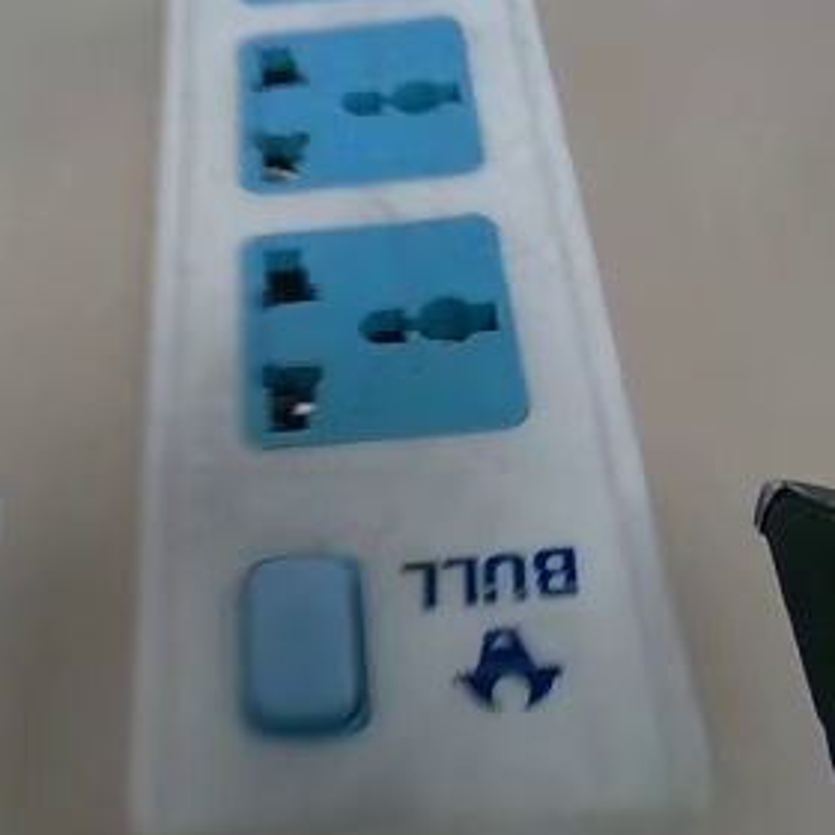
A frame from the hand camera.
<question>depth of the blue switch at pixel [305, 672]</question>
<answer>Looks like 11.5 centimeters.</answer>
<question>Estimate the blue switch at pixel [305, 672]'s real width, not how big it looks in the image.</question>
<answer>Close to 1.2 centimeters.</answer>
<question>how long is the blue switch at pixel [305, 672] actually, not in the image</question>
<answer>1.9 centimeters end to end.</answer>
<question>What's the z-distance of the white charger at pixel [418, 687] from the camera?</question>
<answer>It's 11.5 centimeters away.</answer>
